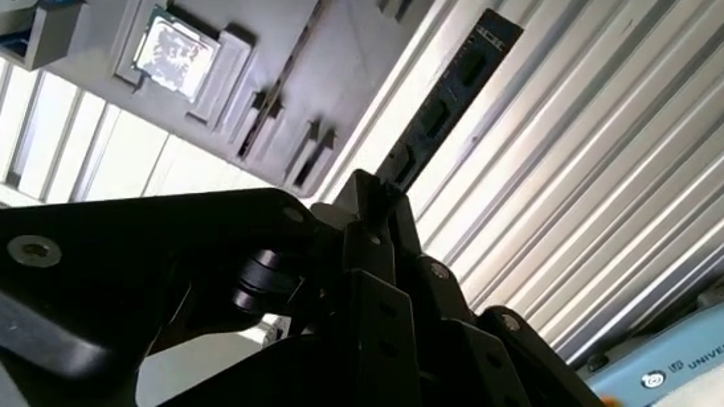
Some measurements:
Width-wise, the square silver processor chip comes in at 0.037 meters.
The camera sees the square silver processor chip at a depth of 0.275 meters.
